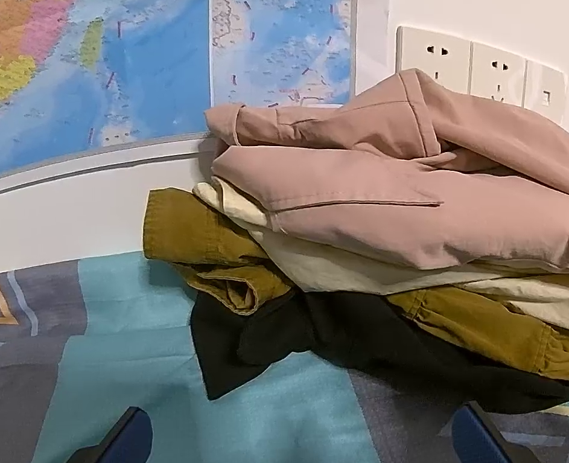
Q1. For the log: distance between the surface at (354, 34) and the surface at (499, 96) (meters)?
A1. 0.179m.

Q2. How far away does the surface at (284, 366) sit from the point where this was shot (meters)?
A2. 0.286m.

Q3. Is it the surface at (205, 331) or the surface at (262, 401) that's farther from the camera?
A3. The surface at (205, 331).

Q4. Tell me the distance from the camera to the surface at (44, 52). Measure in meters.
A4. 0.270m.

Q5. The surface at (411, 272) vs the surface at (354, 34), which is nearer the lens?
A5. The surface at (411, 272).

Q6. What's the straight distance from the surface at (205, 331) over to the surface at (262, 401) (meters)?
A6. 0.088m.

